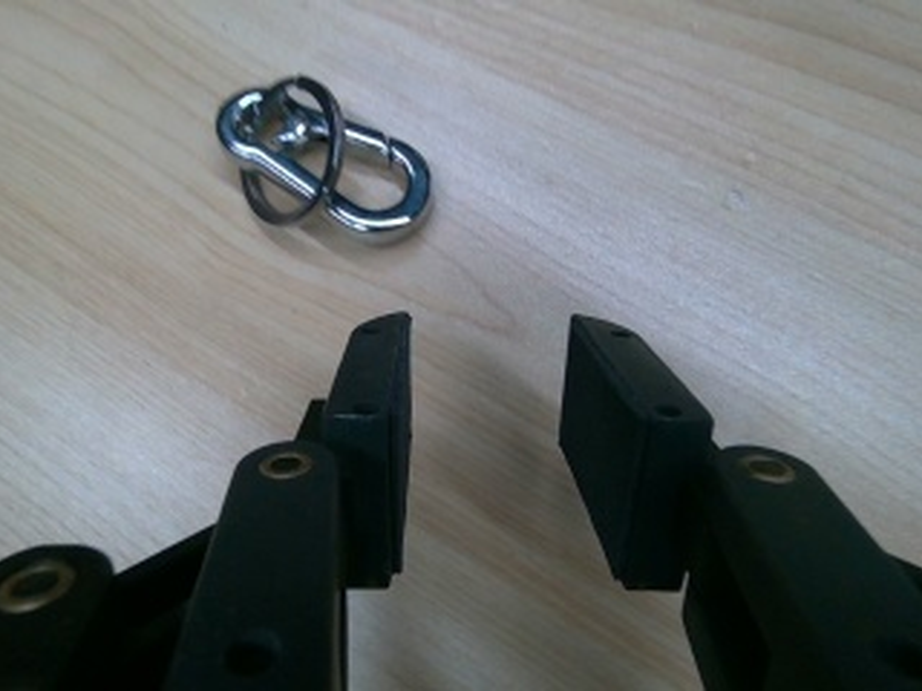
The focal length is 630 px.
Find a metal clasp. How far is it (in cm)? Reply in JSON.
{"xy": [269, 125], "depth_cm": 13.5}
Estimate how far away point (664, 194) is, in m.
0.130
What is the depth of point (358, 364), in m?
0.085
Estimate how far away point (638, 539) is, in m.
0.076
